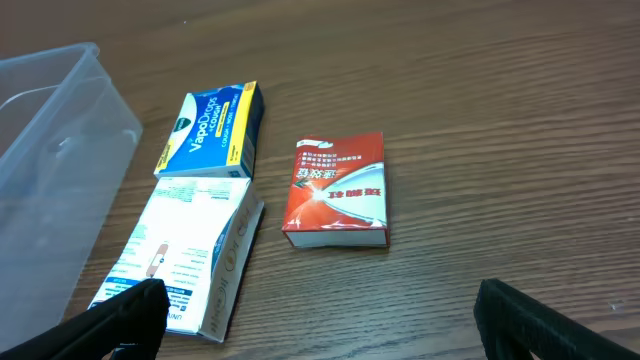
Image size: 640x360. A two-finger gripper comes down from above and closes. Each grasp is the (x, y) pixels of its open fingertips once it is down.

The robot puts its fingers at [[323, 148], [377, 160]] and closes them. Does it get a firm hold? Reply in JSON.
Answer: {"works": false, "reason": "finger_hits_object"}

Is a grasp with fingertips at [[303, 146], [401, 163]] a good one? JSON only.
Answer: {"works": true}

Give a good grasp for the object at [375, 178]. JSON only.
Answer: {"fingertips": [[285, 196], [400, 191]]}

